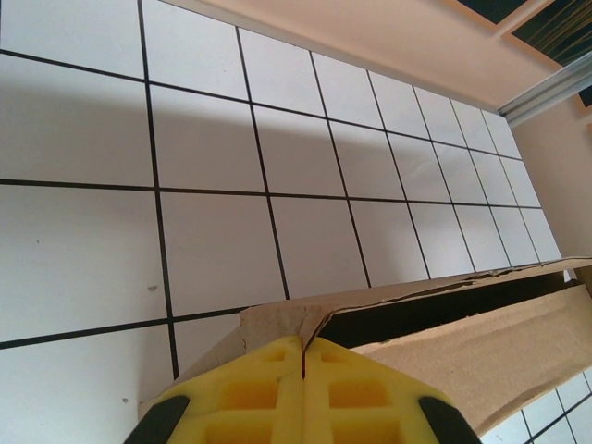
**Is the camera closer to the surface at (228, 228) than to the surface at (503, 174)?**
Yes

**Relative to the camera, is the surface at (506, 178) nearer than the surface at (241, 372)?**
No

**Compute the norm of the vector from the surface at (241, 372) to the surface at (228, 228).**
238 millimeters

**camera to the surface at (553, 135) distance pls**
726 millimeters

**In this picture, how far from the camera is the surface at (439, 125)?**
568 millimeters

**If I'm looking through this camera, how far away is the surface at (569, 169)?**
703 millimeters

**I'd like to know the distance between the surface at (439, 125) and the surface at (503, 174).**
168 millimeters

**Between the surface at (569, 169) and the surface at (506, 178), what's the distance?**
177 millimeters

